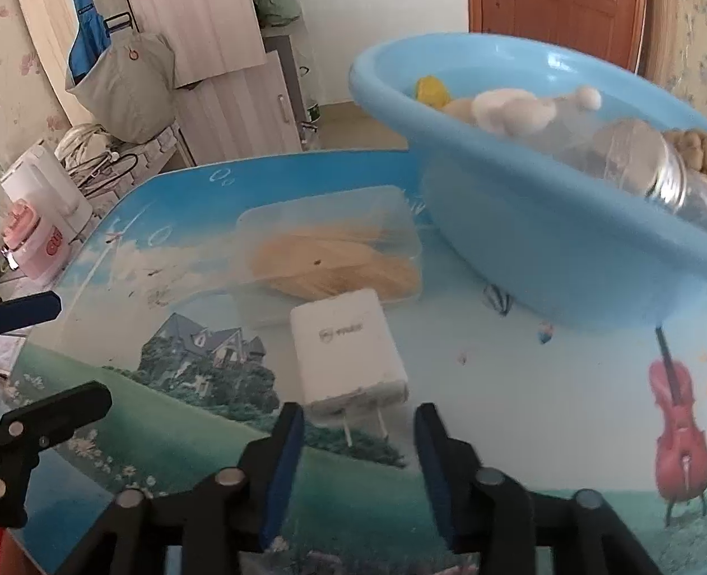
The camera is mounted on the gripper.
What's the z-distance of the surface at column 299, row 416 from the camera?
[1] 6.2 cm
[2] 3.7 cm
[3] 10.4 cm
3
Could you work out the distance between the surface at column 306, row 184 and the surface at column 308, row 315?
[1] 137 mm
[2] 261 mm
1
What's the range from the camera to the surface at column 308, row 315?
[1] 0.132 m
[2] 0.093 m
1
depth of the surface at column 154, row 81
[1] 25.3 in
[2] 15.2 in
1
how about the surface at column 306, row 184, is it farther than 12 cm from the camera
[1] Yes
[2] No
1
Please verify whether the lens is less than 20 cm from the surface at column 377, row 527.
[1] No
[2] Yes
2
